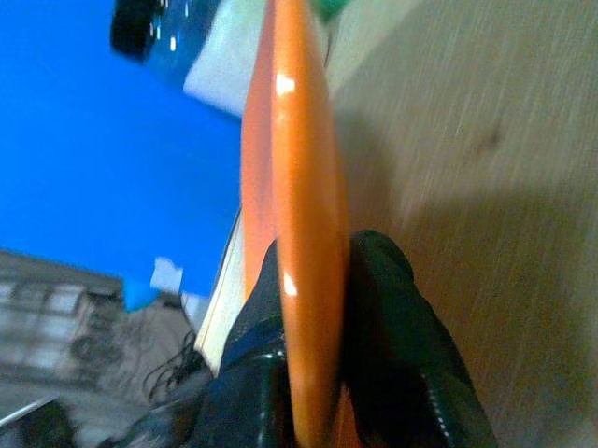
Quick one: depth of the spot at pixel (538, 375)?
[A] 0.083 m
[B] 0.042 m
[A]
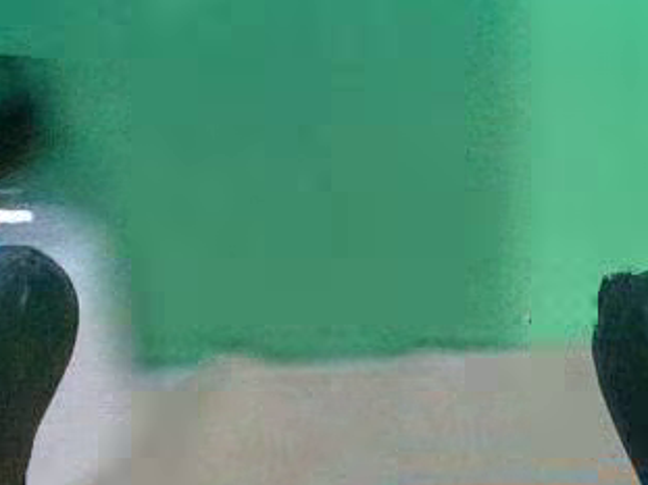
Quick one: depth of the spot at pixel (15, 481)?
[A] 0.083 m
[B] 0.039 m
[A]
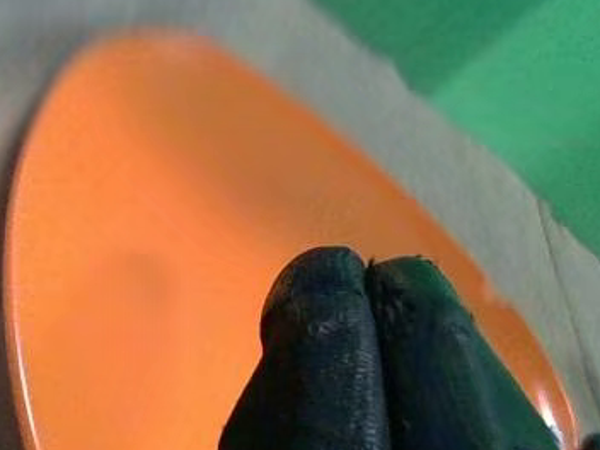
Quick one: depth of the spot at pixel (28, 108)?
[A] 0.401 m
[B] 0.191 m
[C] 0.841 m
[B]
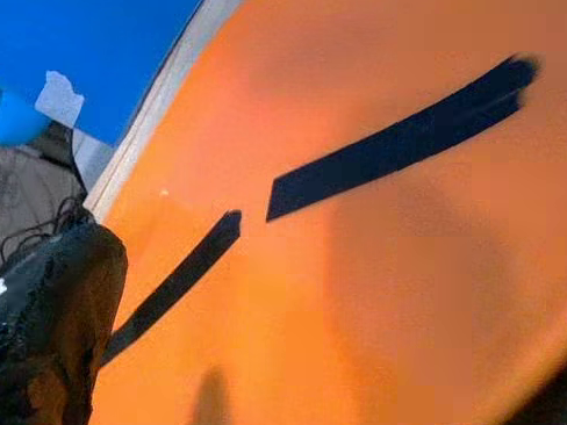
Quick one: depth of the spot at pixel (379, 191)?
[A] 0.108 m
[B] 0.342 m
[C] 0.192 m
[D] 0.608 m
[A]
